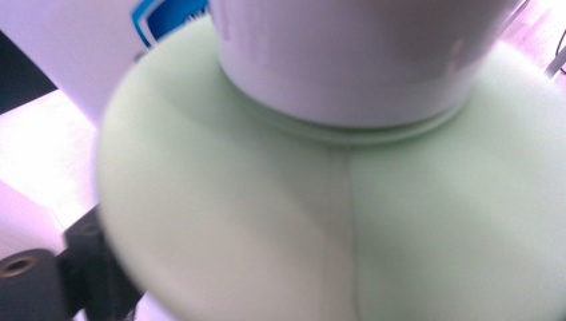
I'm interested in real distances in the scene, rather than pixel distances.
The segment joining the spot at (23, 171) and the spot at (79, 154) has a length of 49 millimetres.
Between the spot at (80, 195) and the spot at (58, 177), the distance is 36 millimetres.
The camera's distance to the spot at (79, 154) comes out to 282 millimetres.
The z-distance from the camera to the spot at (58, 177) is 267 millimetres.
